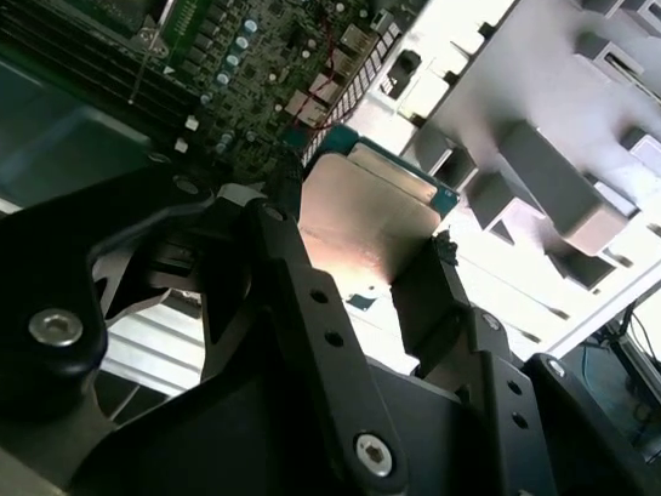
Q: What distance separates point (573, 398) from the camera?
A: 4.0 inches
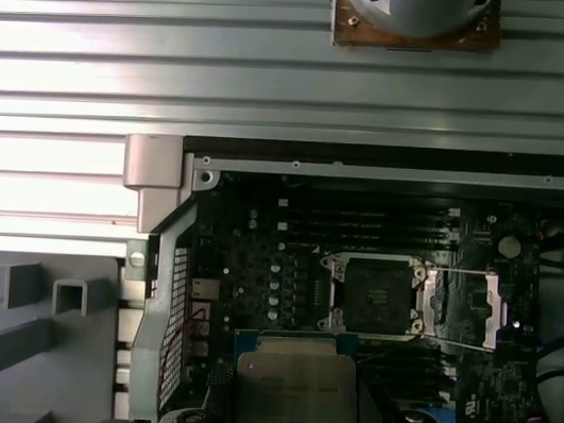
Q: What distance separates point (338, 47) from the camera?
A: 16.4 inches
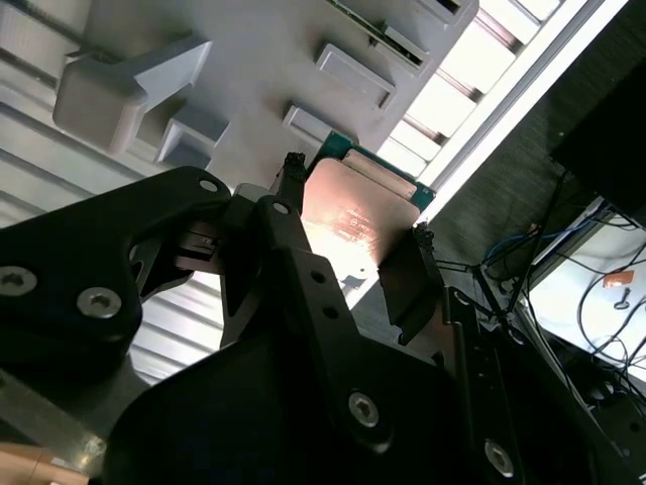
Q: What distance separates point (511, 286) from the camera?
A: 55.8 inches
